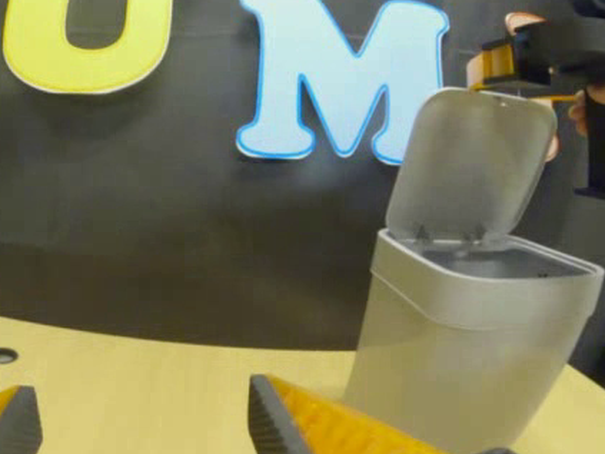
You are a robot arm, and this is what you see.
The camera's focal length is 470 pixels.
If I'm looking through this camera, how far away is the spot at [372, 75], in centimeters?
Approx. 74.6 cm
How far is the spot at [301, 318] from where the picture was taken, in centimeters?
Approx. 82.9 cm
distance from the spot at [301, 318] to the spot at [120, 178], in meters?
Approx. 0.428 m
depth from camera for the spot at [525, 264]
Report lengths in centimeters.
Approx. 55.4 cm
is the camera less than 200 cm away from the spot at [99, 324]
Yes
